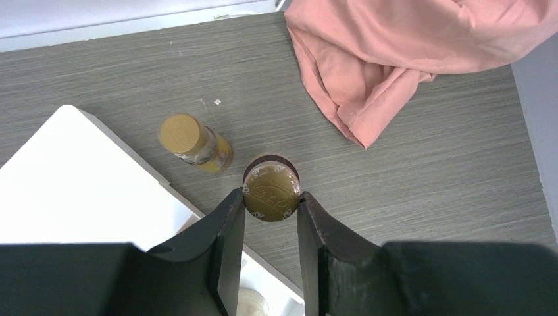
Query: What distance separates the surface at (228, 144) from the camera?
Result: 31.5 centimetres
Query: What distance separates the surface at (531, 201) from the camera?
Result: 36.2 centimetres
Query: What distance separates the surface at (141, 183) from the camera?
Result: 33.6 centimetres
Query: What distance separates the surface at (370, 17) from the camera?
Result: 29.4 centimetres
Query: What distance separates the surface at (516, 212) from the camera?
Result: 35.9 centimetres
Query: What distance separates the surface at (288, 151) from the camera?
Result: 35.1 centimetres
